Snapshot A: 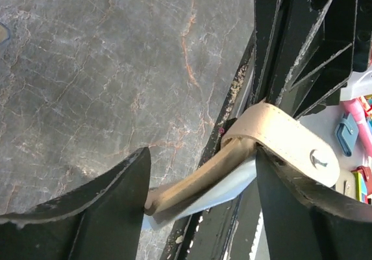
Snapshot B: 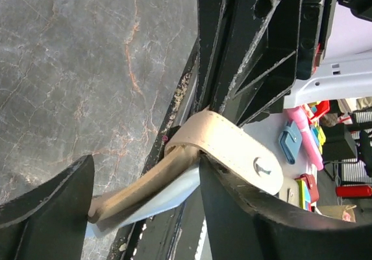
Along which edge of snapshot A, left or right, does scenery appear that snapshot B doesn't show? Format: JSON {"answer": "left"}
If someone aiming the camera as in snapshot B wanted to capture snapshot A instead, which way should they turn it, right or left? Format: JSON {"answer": "left"}
